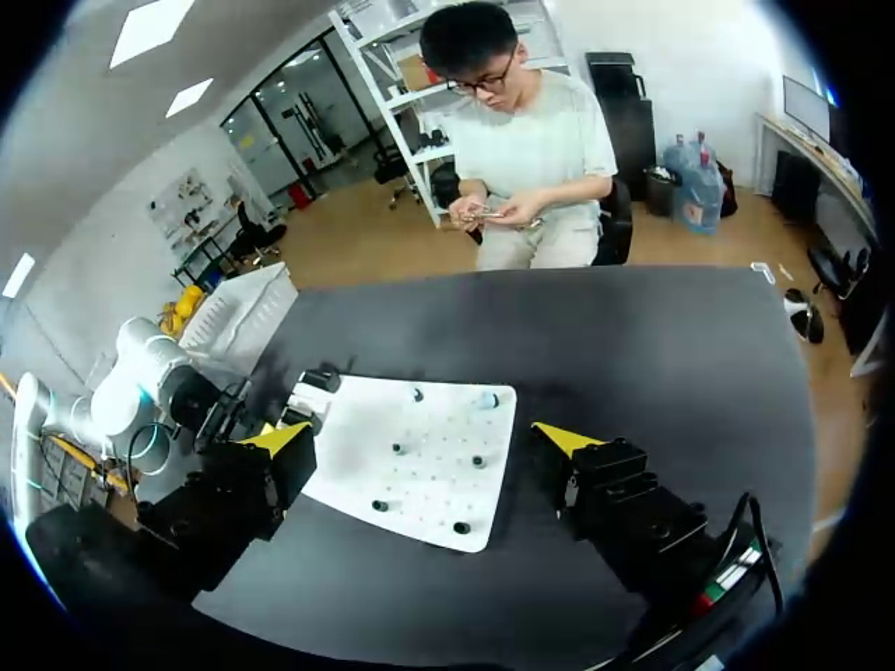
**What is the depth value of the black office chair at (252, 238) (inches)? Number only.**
119.9

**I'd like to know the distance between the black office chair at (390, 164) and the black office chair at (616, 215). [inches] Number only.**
85.5

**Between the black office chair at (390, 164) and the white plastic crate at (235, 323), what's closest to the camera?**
white plastic crate

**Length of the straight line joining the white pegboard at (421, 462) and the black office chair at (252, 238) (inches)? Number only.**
147.2

